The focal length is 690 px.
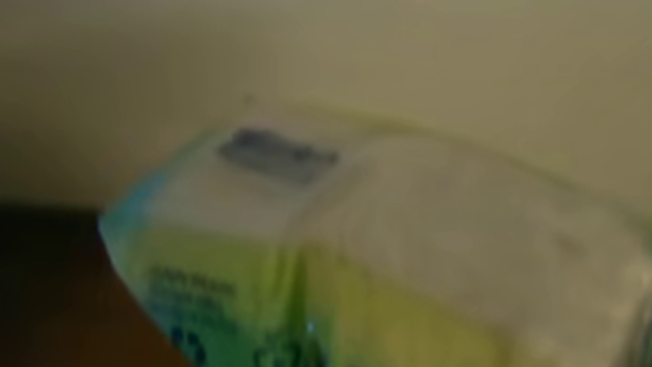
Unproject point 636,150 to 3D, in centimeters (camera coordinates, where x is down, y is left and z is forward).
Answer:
(-1.3, -11.4, 24.2)

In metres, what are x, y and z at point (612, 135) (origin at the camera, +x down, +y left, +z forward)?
(-0.017, -0.102, 0.236)

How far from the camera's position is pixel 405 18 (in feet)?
0.652

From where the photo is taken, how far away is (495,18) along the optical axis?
196 millimetres

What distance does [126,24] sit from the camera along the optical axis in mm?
211

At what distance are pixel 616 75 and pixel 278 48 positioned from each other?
10.6 centimetres

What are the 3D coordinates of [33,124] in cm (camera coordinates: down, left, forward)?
(-1.9, 9.8, 25.4)

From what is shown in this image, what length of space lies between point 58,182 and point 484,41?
171 mm

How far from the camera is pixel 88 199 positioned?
28.9 centimetres

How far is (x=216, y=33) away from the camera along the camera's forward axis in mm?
211

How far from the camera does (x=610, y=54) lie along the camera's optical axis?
203 millimetres

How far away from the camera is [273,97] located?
0.233 meters

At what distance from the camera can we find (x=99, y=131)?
25.5 cm

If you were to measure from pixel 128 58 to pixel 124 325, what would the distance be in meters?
0.100

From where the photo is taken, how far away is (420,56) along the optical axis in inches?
8.35

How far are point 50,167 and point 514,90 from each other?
17.2 cm

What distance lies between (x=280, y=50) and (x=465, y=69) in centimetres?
5.7
